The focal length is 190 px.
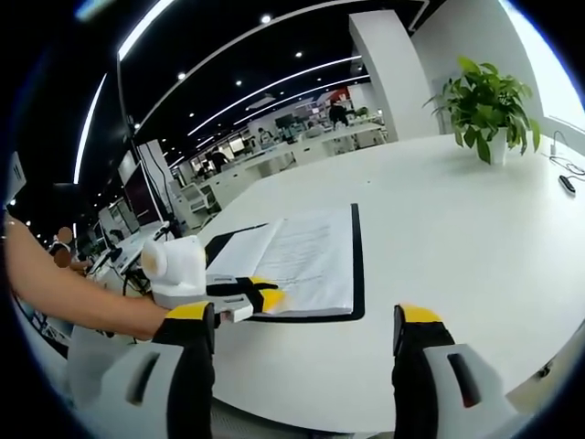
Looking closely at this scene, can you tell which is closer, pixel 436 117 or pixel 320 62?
pixel 436 117

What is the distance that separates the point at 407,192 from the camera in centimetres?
42.8

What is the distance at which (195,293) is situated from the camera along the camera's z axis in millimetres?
172

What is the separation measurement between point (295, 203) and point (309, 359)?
1.632 feet

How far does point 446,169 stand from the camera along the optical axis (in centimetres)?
45.6

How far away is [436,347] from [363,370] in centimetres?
11.3

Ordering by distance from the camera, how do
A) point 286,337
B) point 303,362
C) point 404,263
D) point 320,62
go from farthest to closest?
point 320,62 > point 404,263 > point 286,337 > point 303,362

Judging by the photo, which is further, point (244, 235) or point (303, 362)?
point (244, 235)

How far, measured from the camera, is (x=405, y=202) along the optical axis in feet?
1.290

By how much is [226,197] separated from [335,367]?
3002 mm

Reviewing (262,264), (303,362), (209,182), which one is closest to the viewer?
(303,362)

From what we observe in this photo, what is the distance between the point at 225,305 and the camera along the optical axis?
203mm

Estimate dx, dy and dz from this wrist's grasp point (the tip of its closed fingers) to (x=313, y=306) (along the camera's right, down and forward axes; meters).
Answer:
(0.014, 0.047, 0.110)

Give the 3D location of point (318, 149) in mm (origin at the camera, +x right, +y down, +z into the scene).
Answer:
(235, -953, 2355)

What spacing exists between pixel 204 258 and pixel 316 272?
0.560 ft

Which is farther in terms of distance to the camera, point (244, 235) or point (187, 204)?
point (187, 204)

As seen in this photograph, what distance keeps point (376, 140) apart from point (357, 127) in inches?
82.64

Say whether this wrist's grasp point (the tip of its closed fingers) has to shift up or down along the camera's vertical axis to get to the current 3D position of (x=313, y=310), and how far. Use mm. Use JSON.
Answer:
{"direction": "down", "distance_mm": 51}

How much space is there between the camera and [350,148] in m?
4.435

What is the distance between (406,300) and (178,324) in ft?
0.794

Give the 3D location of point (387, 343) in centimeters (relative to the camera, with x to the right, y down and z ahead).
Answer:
(9.5, 13.2, 16.7)

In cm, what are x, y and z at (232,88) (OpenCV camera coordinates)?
(-165.2, -330.2, 365.5)

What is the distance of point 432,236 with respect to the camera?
27.3cm

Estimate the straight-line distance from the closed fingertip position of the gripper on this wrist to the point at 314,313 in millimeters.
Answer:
124

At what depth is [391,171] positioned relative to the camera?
584 mm

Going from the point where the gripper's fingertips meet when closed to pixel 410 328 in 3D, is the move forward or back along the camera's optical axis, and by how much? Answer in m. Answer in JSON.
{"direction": "back", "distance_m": 0.025}

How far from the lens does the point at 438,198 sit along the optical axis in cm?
35.6
